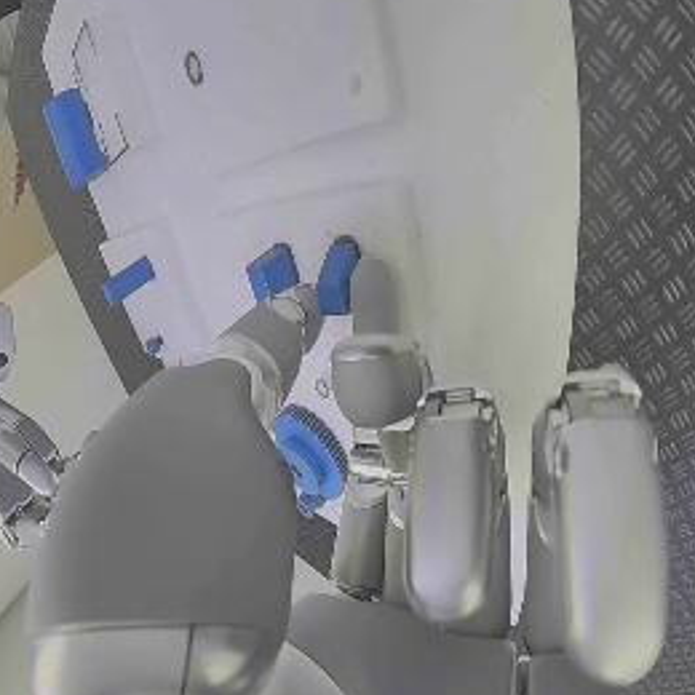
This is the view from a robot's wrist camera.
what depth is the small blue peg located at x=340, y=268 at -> Approximately 12.2 centimeters.
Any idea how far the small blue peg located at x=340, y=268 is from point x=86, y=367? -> Approximately 149.9 centimeters.
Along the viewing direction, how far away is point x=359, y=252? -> Approximately 12.9 centimeters.
